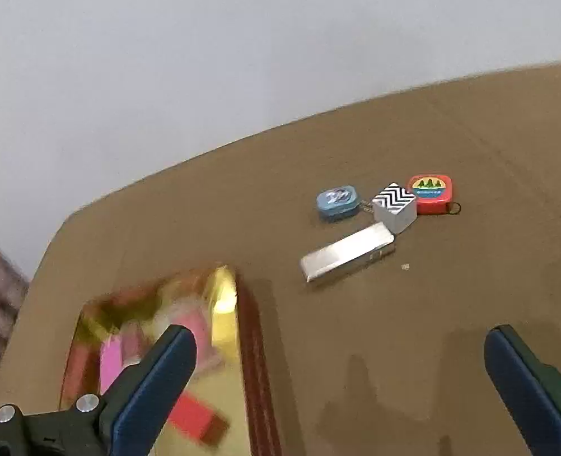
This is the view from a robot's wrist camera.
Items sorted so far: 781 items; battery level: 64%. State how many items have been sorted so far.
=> 781 items
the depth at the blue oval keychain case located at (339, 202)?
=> Approximately 36.0 cm.
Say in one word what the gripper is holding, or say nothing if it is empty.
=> Nothing
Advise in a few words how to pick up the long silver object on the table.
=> Grip gently across its narrow sides.
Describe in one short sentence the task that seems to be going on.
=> Small objects seem to be being sorted between the tabletop and an open box.
